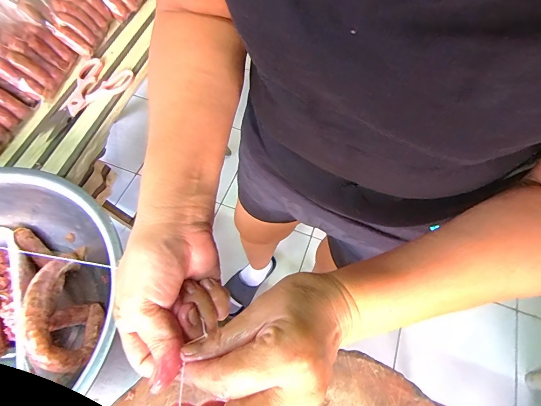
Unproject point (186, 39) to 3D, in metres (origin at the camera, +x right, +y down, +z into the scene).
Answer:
(-0.075, -0.145, 0.282)

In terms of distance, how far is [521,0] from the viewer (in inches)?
4.85

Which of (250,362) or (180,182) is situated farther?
(180,182)

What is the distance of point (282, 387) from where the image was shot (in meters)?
0.172

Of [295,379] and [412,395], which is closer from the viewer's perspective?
[295,379]

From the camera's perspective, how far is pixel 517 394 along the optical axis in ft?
3.312

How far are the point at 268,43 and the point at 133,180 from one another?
127.0 cm

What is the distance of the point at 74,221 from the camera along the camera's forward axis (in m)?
0.508

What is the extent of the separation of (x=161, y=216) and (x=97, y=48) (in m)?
0.596

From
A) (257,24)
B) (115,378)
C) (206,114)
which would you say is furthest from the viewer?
(115,378)

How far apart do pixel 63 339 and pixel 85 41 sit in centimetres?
54.5

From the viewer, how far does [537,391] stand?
100.6 cm

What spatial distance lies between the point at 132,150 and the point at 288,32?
129.3cm

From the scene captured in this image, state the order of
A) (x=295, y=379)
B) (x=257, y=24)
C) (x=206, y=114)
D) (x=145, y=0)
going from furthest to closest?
1. (x=145, y=0)
2. (x=206, y=114)
3. (x=257, y=24)
4. (x=295, y=379)

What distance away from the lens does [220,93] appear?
28.3cm

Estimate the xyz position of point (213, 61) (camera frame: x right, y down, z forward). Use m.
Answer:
(-0.051, -0.126, 0.283)

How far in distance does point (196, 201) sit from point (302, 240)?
1017 millimetres

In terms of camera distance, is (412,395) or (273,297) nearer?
(273,297)

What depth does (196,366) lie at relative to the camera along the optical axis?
191 millimetres

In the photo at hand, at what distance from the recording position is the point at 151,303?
0.691ft

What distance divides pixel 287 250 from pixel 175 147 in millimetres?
995

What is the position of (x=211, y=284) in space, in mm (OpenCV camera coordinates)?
(-48, 66, 256)

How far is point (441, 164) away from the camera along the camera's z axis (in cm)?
21.4
